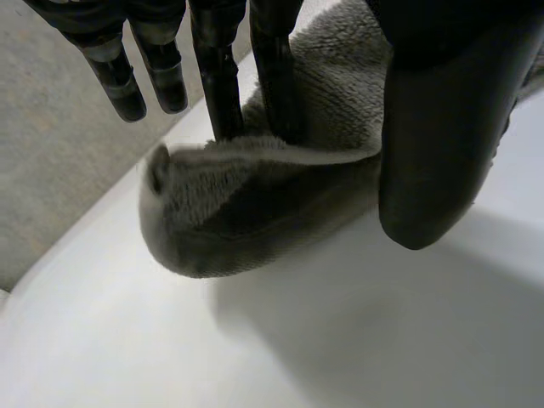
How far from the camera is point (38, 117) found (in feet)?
1.727

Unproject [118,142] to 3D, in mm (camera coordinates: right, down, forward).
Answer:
(-272, -114, 586)

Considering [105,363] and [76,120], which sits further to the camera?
[76,120]

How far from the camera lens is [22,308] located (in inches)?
16.43

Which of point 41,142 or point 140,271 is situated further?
point 41,142

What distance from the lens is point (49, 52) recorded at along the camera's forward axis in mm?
509

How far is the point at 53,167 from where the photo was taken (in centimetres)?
55.4

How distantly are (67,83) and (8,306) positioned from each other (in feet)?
1.154

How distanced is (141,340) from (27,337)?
0.206 metres

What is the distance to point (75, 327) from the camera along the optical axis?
0.290 meters

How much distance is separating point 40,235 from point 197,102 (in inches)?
14.26

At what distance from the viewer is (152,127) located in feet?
1.982

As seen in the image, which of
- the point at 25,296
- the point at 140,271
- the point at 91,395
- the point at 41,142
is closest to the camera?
the point at 91,395

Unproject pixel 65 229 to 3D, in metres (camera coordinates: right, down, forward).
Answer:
(-0.368, 0.041, 0.586)

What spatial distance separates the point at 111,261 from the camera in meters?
0.333

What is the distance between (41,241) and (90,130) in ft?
0.700

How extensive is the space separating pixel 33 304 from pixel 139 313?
24.2 centimetres

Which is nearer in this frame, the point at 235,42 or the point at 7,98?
the point at 7,98

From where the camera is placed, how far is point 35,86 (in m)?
0.513

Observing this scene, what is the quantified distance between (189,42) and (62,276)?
435 mm

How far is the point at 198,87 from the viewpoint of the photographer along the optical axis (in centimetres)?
61.7

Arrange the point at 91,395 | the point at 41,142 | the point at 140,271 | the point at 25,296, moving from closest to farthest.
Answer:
the point at 91,395 < the point at 140,271 < the point at 25,296 < the point at 41,142

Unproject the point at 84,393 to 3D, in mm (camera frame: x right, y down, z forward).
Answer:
(-128, 127, 225)
